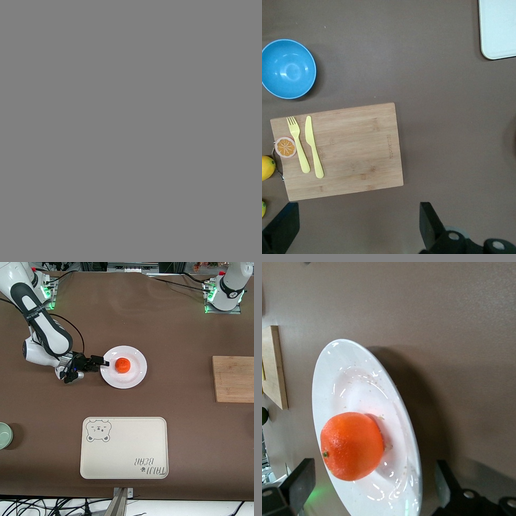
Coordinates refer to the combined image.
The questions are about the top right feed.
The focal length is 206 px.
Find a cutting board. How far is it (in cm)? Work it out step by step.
Location: (350, 154)
Endpoints: (278, 160), (399, 144)
Apparent size = √((399 − 278)² + (160 − 144)²) = 122 px
Physical size ≈ 33.7 cm
Distance from the camera = focal length × physical size / apparent size = 206 × 33.7 / 122 = 56.9 cm
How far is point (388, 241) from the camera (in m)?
0.628
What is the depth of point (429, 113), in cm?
56.1
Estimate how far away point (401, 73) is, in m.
0.538
